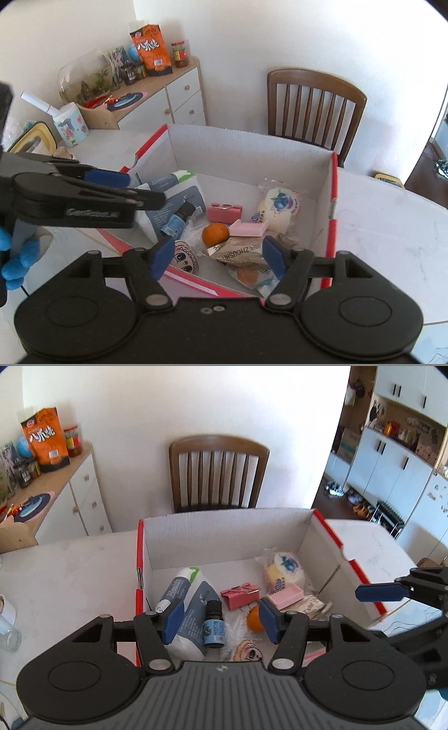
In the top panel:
Between the surface at (127, 202) and the crinkled foil snack packet seen at (240, 253), the one more in the foreground is the surface at (127, 202).
The vector from the orange seen at (215, 234) to the surface at (180, 165) has a length of 7.6 inches.
Between the surface at (222, 253) and the surface at (369, 52), the greater distance from the camera belongs to the surface at (369, 52).
The scene depth at the orange seen at (215, 234) is 10.5 inches.
The surface at (114, 115) appears at a camera distance of 23.0 inches.
